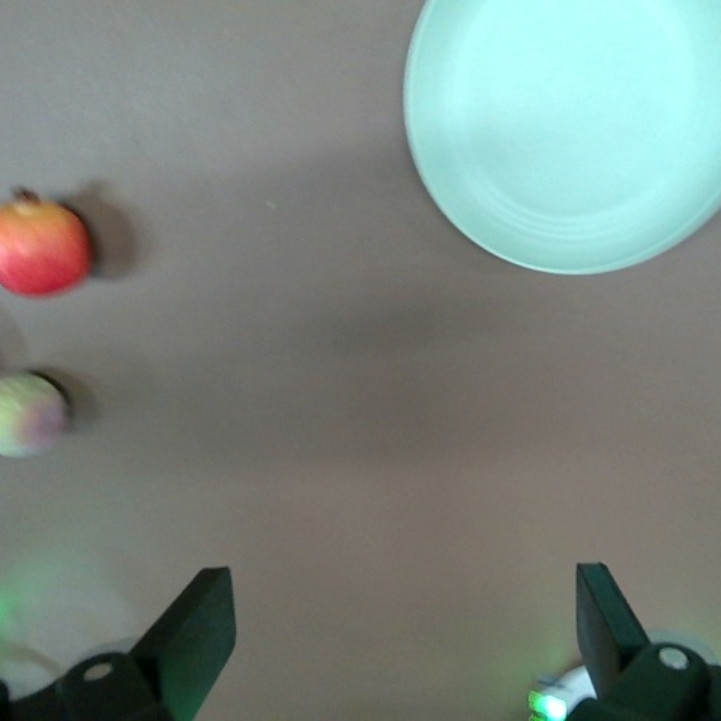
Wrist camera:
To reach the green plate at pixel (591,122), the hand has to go right.
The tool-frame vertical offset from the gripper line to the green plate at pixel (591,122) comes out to 7.5 inches up.
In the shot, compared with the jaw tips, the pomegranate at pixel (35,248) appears higher.
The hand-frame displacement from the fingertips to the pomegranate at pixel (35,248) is 12.0 inches left, 4.5 inches up and 11.9 inches forward.
